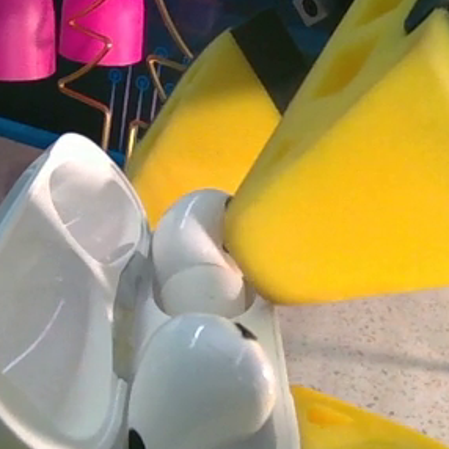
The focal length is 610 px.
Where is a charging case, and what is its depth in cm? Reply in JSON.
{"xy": [43, 321], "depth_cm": 6.5}
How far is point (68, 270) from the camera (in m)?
0.074
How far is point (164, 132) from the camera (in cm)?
15.1
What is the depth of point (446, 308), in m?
0.561
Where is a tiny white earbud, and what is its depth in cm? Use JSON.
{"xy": [203, 383], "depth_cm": 6.0}
